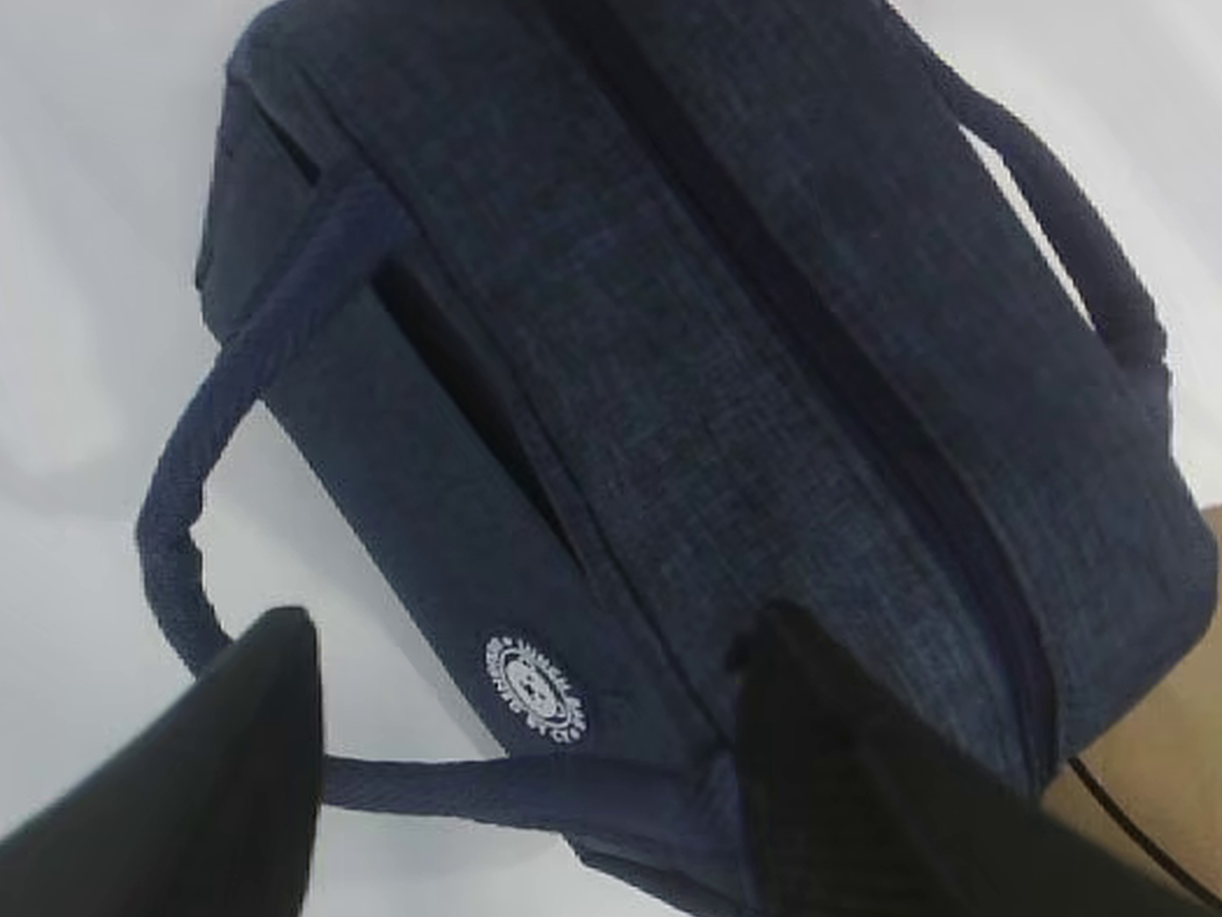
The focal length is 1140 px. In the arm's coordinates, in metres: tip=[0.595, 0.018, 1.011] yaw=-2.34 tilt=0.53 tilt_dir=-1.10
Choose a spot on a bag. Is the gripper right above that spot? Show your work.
Bag: at (617, 261)
Spot straight below the gripper: (374, 586)
Error right in the image: about 0.026 m
Error up in the image: about 0.061 m
Image right, in the arm's axes = (cos(yaw), sin(yaw)) = (cos(-2.34), sin(-2.34)) = (-0.696, -0.718)
Image up, in the arm's axes = (-sin(yaw), cos(yaw)) = (0.718, -0.696)
Move = error right * image right + error up * image up = 0.026 * (-0.696, -0.718) + 0.061 * (0.718, -0.696) = (0.026, -0.061) m
New position = tip + move = (0.595, 0.018) + (0.026, -0.061) = (0.621, -0.043) m
Length of the move = sqrt(0.026^2 + (-0.061)^2) = 0.066 m
Lined up (within 0.02 m)? 0.066 >= 0.02, so no
